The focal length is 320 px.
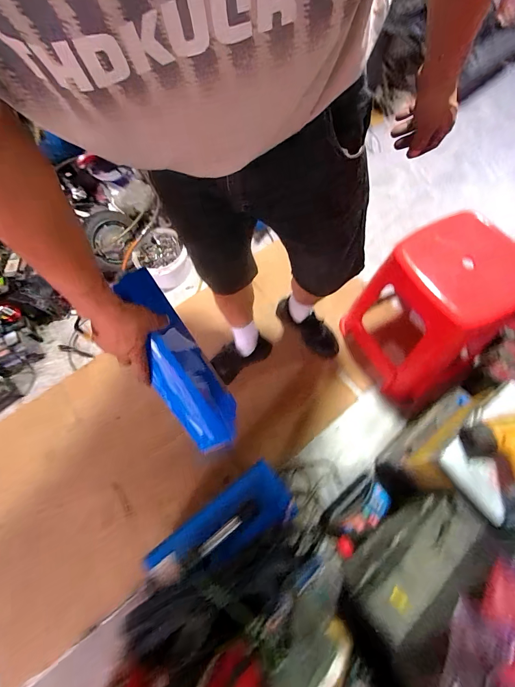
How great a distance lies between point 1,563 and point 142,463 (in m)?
0.424

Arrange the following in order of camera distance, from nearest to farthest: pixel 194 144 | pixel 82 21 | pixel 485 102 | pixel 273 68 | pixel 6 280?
pixel 82 21 < pixel 273 68 < pixel 194 144 < pixel 6 280 < pixel 485 102

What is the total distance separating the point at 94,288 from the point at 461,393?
98.1 cm

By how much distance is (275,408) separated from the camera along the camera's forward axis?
1218 millimetres

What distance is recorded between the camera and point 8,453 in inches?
42.98

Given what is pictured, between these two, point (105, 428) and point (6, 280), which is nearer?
point (105, 428)

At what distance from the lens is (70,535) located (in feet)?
3.263

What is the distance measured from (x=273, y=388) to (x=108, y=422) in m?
0.592

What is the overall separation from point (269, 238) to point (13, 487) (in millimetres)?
1262

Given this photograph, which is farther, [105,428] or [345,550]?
[105,428]

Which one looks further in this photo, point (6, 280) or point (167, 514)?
point (6, 280)

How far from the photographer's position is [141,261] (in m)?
1.254

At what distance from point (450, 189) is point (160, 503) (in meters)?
1.785

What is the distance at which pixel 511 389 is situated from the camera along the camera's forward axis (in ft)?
2.314

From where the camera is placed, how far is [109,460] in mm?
1088

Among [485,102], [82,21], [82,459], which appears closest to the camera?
[82,21]

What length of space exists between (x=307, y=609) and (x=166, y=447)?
2.011ft

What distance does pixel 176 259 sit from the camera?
127.2 cm

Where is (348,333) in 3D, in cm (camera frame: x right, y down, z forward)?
(33.6, -3.9, 117.6)

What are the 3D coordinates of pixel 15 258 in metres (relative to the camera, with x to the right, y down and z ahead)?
(-0.994, -0.356, 1.340)

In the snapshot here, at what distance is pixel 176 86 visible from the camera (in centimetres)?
23.8

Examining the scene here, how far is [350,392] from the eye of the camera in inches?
43.58

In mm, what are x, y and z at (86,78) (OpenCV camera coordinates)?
(-119, -186, 218)
